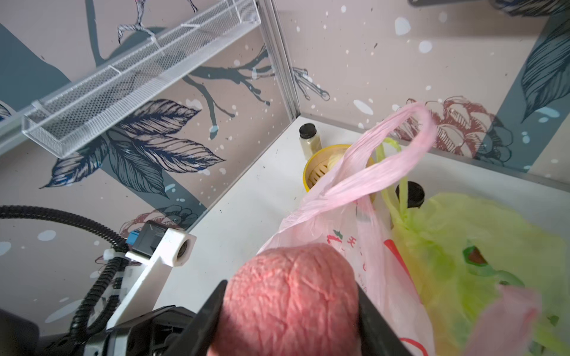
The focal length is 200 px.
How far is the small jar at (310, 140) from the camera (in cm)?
50.0
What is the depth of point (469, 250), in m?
0.20
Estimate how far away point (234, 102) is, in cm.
60.2
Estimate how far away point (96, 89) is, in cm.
34.7
